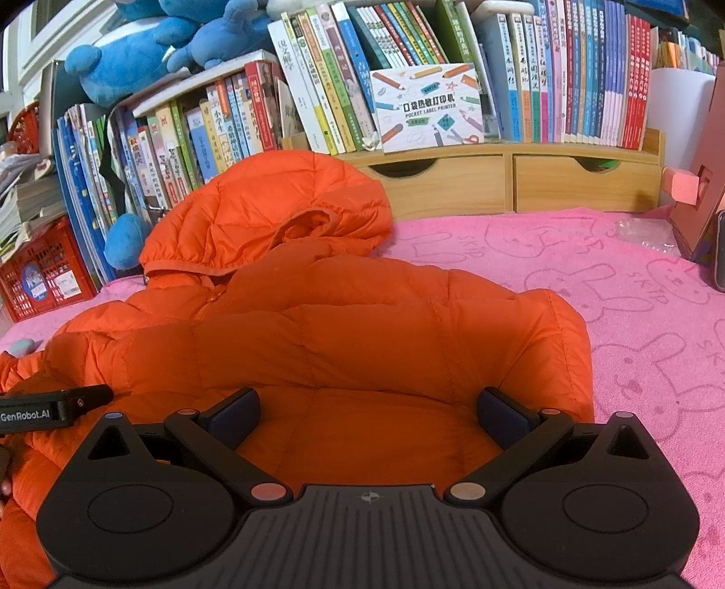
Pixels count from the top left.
Operator: The spot at 369,203 and the spot at 465,180: distance in inches?
Robot: 5.4 inches
Operator: What is the depth value of the spot at 369,203 in inches?
Robot: 10.7 inches
Operator: Is distance camera to the spot at 237,37 smaller than 6 inches?
Robot: nope
Operator: Give me the range from the camera to the spot at 486,358. Measure in inches.
Robot: 5.9 inches
Operator: In this picture, how far from the camera is the spot at 207,178 in inches?
Robot: 15.8 inches
Operator: Which has the lower depth value, the spot at 465,180 or the spot at 384,355?
Robot: the spot at 384,355
Operator: Estimate depth: the spot at 332,306. Measure in inches.
Robot: 6.6 inches
